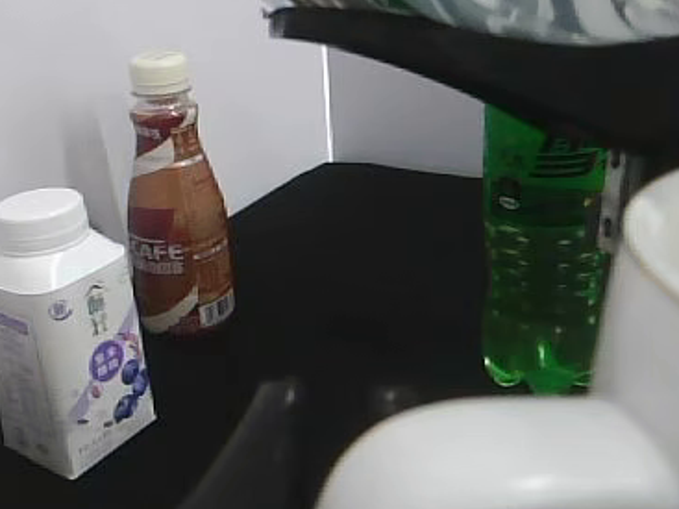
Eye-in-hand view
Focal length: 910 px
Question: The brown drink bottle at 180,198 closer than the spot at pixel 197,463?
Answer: no

